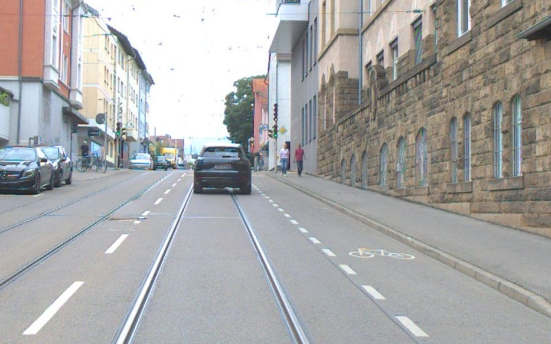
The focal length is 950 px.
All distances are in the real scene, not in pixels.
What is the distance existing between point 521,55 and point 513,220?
296cm

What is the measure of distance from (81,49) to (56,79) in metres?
9.81

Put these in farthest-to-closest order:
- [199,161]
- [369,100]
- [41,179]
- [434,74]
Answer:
[369,100]
[199,161]
[41,179]
[434,74]

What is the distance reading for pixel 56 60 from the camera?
5365cm

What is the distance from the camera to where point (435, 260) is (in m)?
14.1

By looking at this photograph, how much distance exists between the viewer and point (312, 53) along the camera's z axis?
5514 cm

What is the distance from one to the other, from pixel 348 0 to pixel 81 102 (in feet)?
83.9

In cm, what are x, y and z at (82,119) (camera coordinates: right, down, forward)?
(-1295, -337, 6351)

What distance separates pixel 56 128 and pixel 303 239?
41.6m

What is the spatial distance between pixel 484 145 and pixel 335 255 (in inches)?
281

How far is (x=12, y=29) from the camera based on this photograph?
50.5 m

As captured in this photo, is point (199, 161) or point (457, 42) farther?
point (199, 161)

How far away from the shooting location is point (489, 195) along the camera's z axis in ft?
65.3

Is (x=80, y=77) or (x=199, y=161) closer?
(x=199, y=161)

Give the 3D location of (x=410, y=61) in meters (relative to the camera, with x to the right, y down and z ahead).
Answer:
(4.60, -3.61, 32.66)

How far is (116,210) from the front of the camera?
74.3ft

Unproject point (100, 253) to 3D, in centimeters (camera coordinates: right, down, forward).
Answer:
(-253, 112, 1373)

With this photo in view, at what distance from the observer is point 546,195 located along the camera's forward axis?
16637 millimetres

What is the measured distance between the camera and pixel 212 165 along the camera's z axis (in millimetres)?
31460

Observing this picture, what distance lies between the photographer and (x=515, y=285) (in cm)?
1095

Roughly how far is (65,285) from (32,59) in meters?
41.9

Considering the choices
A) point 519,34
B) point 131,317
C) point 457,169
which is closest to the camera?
point 131,317

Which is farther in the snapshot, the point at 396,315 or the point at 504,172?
the point at 504,172
